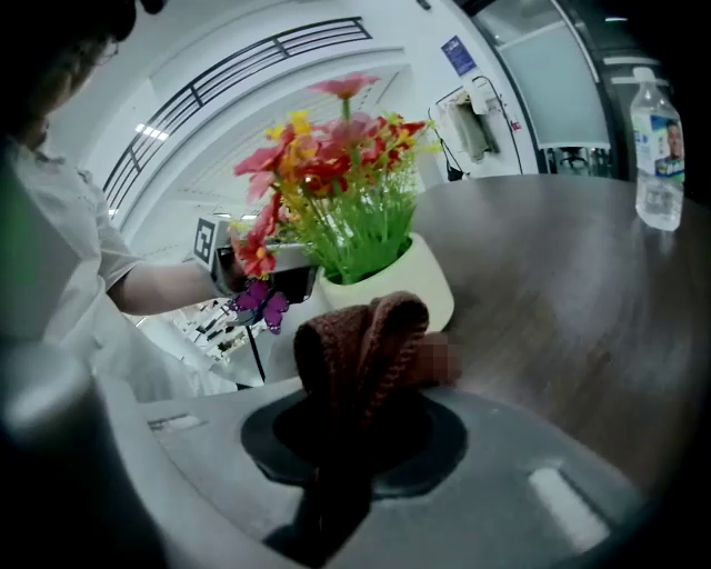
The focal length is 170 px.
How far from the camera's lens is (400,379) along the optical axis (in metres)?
0.075

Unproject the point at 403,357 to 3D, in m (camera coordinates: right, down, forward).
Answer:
(0.022, 0.035, 0.075)

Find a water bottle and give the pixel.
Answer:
(660, 150)

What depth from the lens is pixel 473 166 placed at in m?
1.603

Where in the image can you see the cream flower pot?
(428, 278)

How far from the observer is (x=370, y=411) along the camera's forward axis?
7.4cm

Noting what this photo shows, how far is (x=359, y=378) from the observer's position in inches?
2.94

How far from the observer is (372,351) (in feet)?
0.247

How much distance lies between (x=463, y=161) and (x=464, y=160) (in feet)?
0.083

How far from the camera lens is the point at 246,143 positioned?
1.892m

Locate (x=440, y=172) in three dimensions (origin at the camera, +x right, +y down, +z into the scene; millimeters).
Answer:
(1383, -1848, 2326)

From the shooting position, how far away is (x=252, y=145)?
6.654 ft

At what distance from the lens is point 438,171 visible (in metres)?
2.330
